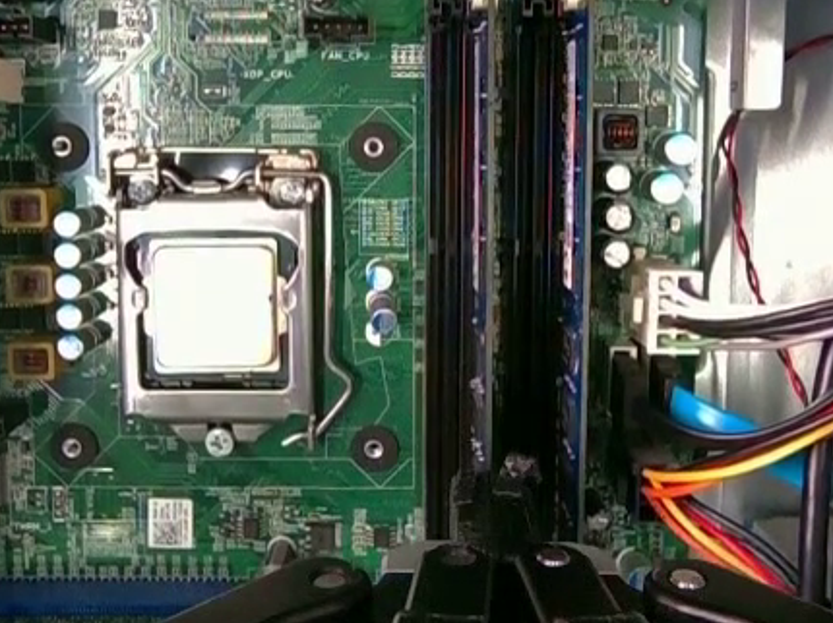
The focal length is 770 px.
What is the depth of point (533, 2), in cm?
17.0
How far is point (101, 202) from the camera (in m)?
0.19
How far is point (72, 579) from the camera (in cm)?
19.4
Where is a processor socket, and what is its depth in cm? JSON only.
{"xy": [210, 308], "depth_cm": 18.4}
